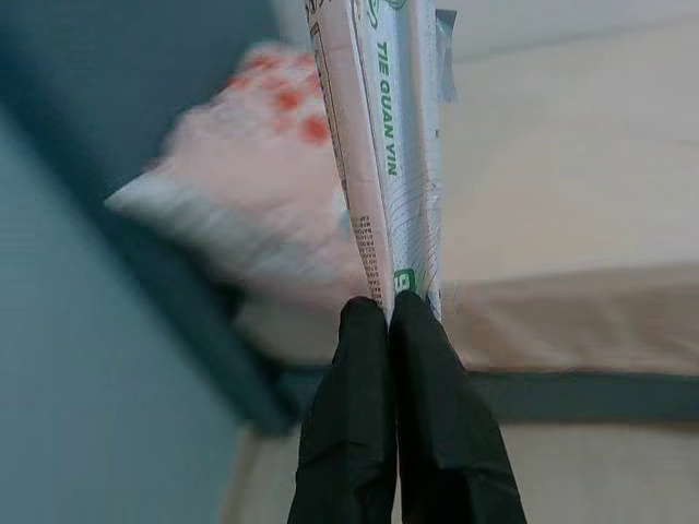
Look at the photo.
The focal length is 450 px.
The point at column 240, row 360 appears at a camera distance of 72 centimeters.
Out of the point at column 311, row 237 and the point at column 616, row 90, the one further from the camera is the point at column 616, row 90.
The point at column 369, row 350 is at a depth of 8 centimeters.
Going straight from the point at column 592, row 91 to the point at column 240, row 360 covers 86 centimeters.
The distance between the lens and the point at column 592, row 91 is 90 centimeters.
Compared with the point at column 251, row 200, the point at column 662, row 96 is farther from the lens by 28 centimeters.
